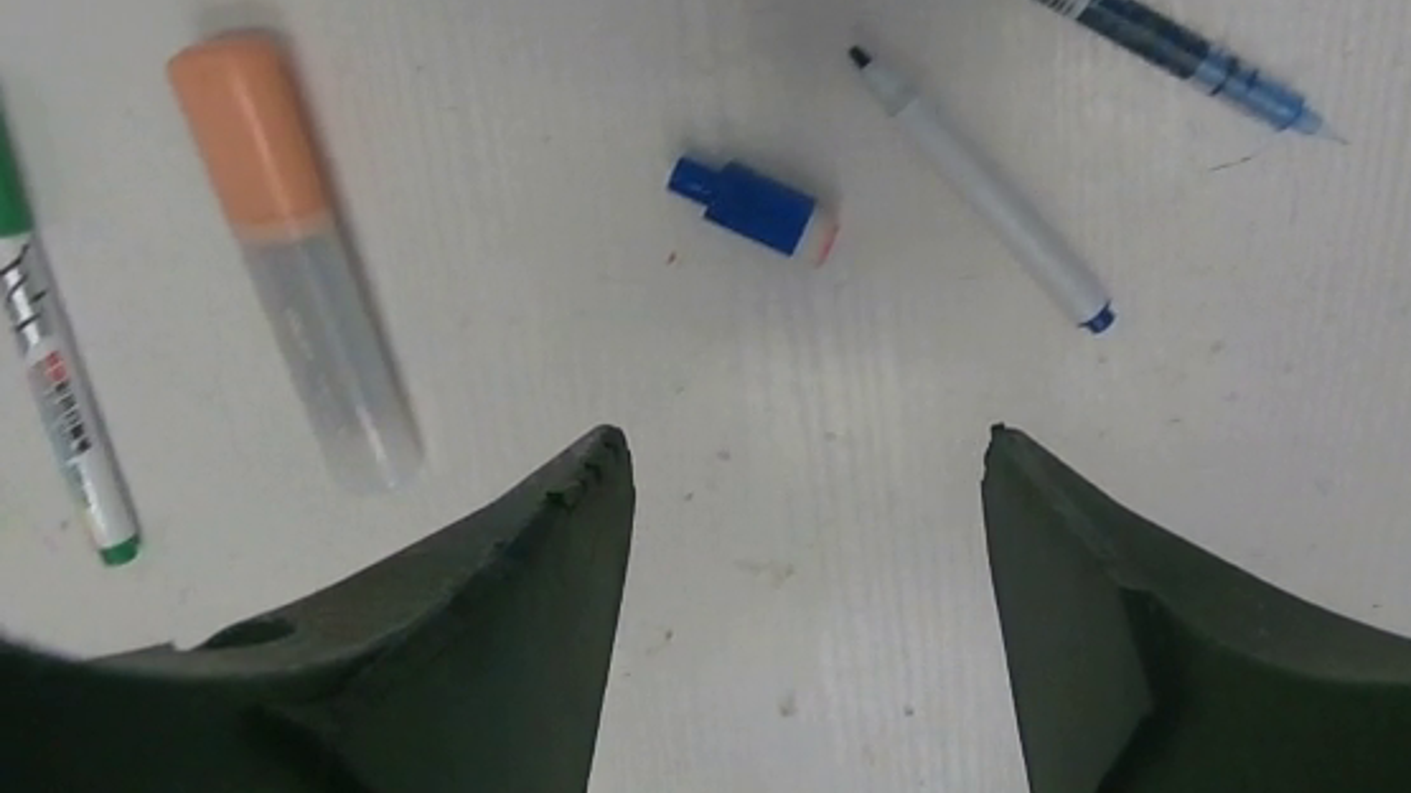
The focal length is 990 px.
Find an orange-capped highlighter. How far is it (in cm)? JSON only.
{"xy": [235, 80], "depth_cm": 21.8}
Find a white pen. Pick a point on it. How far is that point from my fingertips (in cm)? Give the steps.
Where the fingertips would meet: pixel (807, 444), depth ≈ 14.9 cm
White pen: pixel (1025, 232), depth ≈ 23.1 cm
Ahead = object depth − fingertip depth = 23.1 − 14.9 = 8.2 cm
Right of the fingertips ≈ 5.0 cm
Down from the fingertips ≈ -4.0 cm
Total distance = √(ahead² + right² + down²) = √(8.2² + 5.0² + (-4.0)²) = 10.4 cm
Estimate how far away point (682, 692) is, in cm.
29.7
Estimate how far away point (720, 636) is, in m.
0.288
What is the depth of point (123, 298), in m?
0.260
